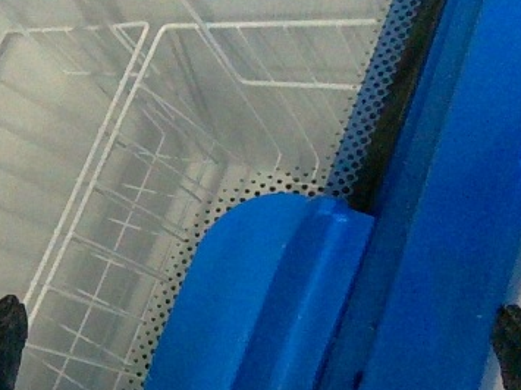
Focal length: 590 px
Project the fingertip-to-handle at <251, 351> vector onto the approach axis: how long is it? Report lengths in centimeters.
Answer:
~1.8 centimetres
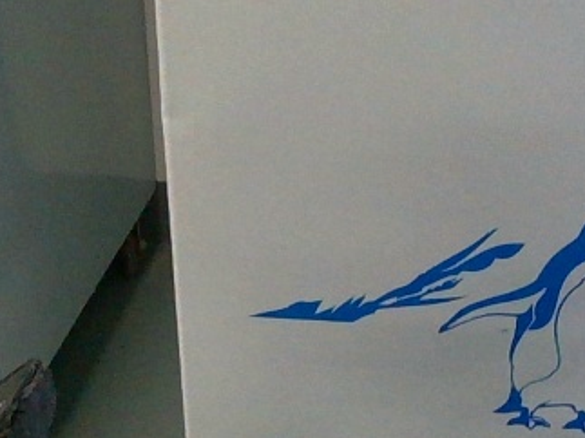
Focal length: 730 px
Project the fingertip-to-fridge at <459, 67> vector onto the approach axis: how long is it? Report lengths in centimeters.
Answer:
~15.0 centimetres
